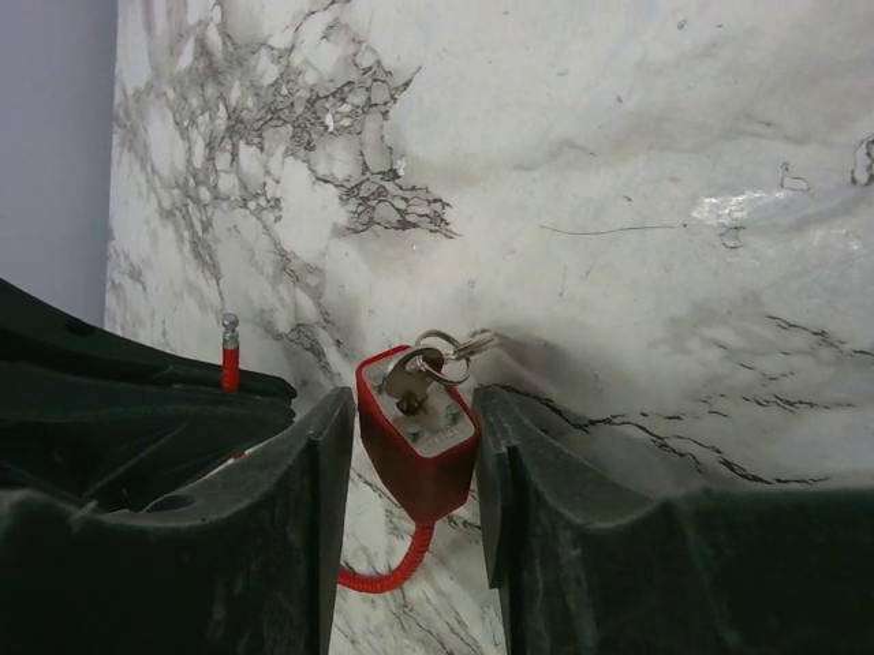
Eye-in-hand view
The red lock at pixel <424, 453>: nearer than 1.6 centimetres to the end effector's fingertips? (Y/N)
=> N
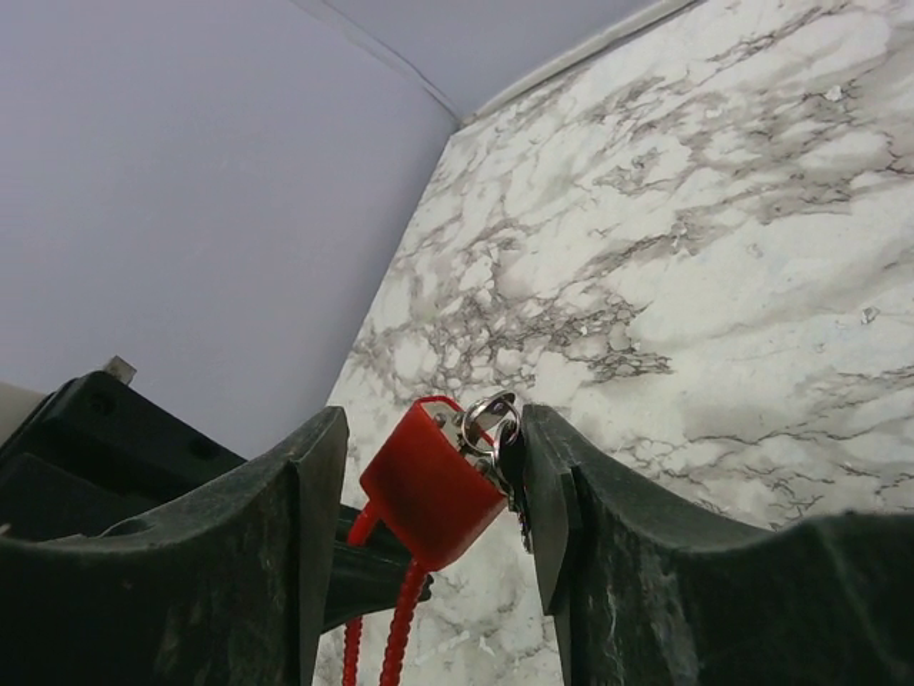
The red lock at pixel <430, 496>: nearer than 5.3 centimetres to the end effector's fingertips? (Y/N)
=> Y
